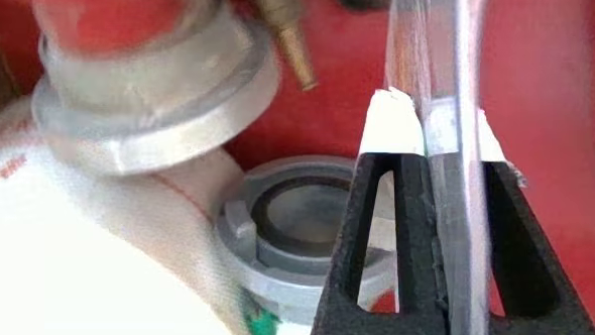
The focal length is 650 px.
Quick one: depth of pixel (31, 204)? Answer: 316 mm
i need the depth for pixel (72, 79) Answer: 282 mm
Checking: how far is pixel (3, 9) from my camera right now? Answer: 409 mm
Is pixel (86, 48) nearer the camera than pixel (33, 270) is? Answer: yes
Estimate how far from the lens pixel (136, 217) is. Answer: 328 mm
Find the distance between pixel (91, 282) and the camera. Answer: 343 mm
